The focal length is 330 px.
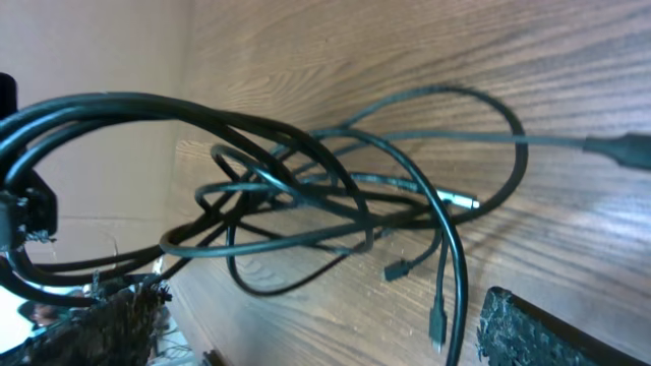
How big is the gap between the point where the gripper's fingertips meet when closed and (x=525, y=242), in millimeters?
188

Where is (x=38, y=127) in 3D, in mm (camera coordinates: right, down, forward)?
(-89, -17, 102)

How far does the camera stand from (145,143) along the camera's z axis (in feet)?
2.770

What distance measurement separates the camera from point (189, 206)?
2.497ft

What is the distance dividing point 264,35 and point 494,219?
461 millimetres

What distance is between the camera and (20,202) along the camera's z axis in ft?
0.317

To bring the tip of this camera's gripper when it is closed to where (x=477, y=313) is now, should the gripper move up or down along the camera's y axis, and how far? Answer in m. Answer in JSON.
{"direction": "down", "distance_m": 0.064}

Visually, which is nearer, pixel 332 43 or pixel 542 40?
pixel 542 40

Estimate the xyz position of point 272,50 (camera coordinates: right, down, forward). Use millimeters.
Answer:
(-80, -206, 519)

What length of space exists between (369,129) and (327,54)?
13.0 centimetres

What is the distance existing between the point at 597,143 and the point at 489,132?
0.216 ft

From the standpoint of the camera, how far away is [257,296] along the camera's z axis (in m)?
0.490

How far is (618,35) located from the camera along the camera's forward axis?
19.4 cm

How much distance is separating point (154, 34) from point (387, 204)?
0.797 meters

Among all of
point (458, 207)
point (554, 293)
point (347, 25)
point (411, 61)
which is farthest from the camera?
point (347, 25)

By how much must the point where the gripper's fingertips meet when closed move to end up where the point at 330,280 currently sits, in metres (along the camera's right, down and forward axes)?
(0.008, 0.076, 0.275)

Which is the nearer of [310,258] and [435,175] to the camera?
[435,175]

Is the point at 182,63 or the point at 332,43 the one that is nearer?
the point at 332,43

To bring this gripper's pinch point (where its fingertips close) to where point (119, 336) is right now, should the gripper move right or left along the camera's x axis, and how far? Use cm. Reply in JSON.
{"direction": "left", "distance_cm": 4.8}

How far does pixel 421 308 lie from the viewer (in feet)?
0.917

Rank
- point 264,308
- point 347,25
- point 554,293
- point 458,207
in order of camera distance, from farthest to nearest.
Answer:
point 264,308 > point 347,25 > point 458,207 > point 554,293

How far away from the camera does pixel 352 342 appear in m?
0.336

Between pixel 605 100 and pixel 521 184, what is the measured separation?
68 mm

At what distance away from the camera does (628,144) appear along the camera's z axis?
186 mm

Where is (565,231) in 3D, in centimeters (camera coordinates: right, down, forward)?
(15.2, 3.2, 20.6)

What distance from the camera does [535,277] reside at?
0.216 meters

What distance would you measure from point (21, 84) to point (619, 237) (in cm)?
96.4
